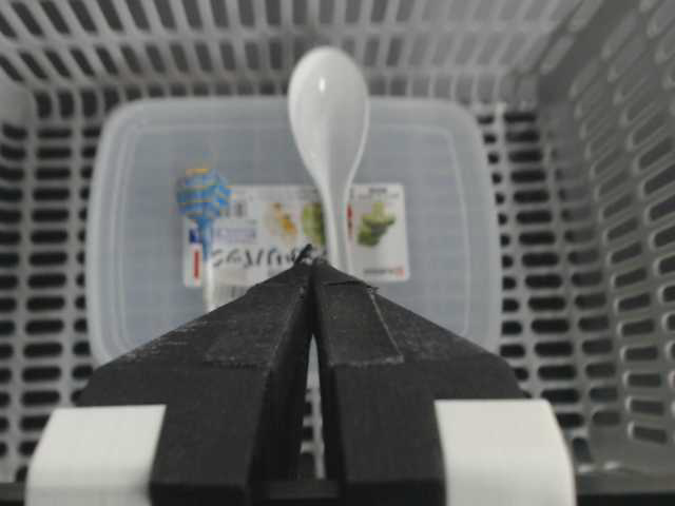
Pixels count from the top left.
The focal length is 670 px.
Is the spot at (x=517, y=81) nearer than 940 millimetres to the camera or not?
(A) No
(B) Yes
B
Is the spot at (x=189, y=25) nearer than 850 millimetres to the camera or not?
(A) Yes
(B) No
A
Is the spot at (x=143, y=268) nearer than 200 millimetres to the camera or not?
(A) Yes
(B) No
B
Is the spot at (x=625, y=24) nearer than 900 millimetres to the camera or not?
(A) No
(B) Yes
B
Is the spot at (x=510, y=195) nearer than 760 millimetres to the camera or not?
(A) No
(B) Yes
B
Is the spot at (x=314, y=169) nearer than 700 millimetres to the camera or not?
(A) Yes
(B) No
A
